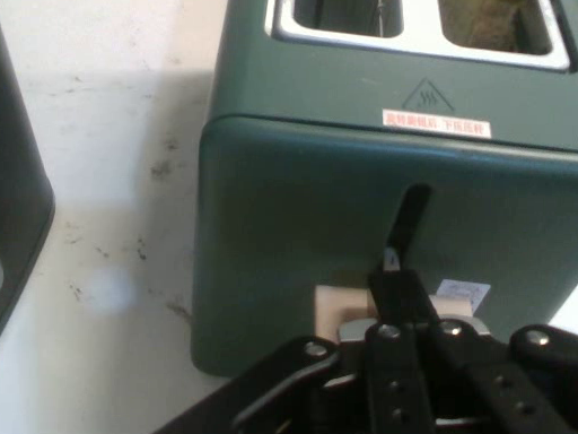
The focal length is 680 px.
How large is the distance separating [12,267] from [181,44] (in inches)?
8.20

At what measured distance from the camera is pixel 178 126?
400mm

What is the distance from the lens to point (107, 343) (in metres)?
0.31

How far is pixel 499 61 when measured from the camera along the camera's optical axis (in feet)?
0.70

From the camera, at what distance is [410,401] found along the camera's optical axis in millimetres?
113

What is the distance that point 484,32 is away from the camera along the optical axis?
24.6 cm

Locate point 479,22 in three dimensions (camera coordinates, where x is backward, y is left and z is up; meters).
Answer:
(-0.244, -0.068, 0.069)

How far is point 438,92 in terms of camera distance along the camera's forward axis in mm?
201

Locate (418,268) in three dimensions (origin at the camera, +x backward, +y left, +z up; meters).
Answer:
(-0.227, -0.043, -0.017)

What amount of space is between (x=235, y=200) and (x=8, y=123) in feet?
0.42

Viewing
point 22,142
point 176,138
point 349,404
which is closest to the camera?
point 349,404

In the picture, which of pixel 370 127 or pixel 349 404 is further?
pixel 370 127

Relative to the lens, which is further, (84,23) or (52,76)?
(84,23)

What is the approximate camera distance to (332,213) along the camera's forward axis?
8.07 inches

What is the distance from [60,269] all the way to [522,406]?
261 mm

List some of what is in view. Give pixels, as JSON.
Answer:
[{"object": "pale lever", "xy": [346, 310]}]

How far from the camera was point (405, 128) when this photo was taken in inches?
7.48

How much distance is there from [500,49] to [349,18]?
0.346 feet
